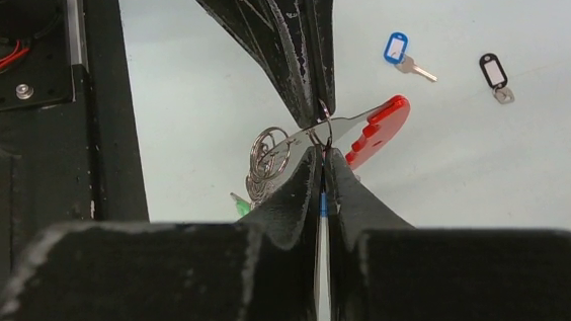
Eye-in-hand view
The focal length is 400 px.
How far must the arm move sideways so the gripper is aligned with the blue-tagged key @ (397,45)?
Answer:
right: 8.6 centimetres
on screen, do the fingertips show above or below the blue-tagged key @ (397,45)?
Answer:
below
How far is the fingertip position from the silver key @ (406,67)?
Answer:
33.6 centimetres
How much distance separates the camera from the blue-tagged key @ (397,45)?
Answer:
47.4 centimetres
